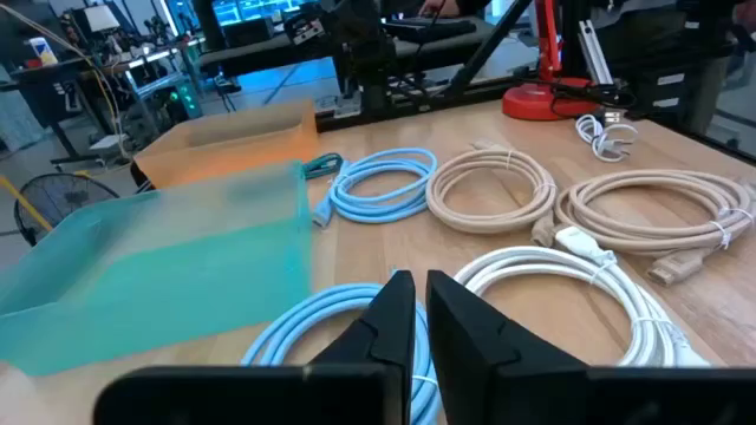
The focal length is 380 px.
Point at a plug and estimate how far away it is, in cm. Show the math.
Location: (680, 263)
Edge pixels: (650, 277), (706, 255)
Apparent size = √((706 − 650)² + (277 − 255)²) = 60 px
Real size ≈ 4.2 cm
Depth = focal length × real size ÷ apparent size = 380 × 4.2 ÷ 60 = 26.6 cm
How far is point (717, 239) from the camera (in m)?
0.270
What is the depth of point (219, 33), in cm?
100.3
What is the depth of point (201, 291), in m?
0.282
